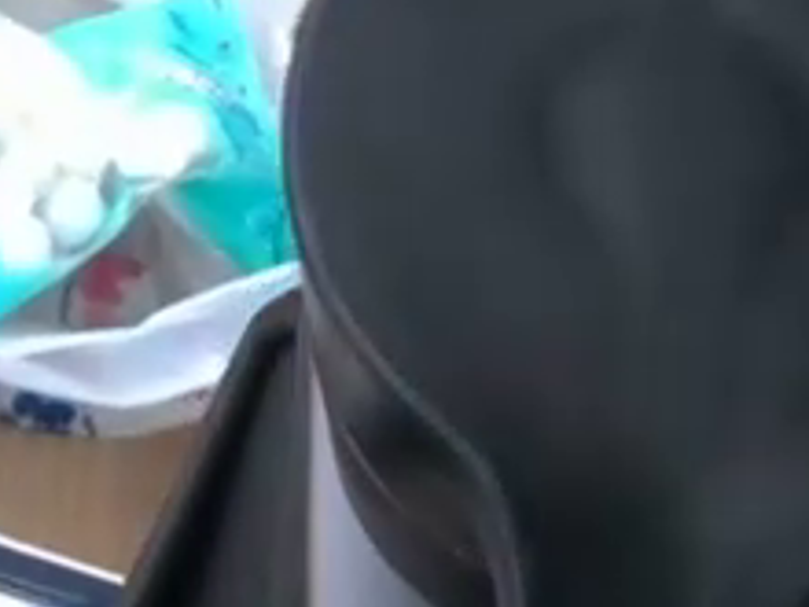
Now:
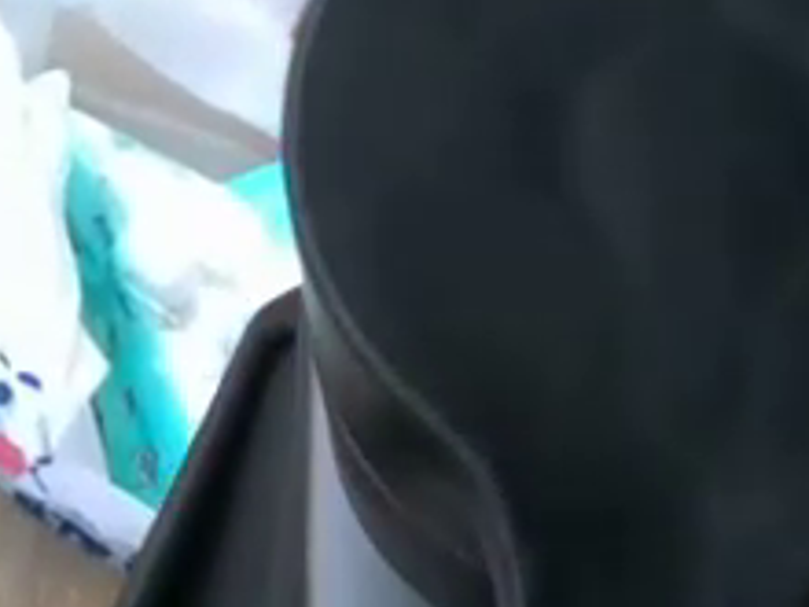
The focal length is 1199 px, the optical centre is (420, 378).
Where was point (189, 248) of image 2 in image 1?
[8, 95]
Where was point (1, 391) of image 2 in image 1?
out of view
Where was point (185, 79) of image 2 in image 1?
out of view
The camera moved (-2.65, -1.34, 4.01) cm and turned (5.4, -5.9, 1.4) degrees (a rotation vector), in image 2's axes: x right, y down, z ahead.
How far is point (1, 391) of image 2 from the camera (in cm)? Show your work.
Same point in image 1: out of view, so can't triangulate
Estimated depth ≈ 30.3 cm
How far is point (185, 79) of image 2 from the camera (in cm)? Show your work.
Same point in image 1: out of view, so can't triangulate
Estimated depth ≈ 45.8 cm
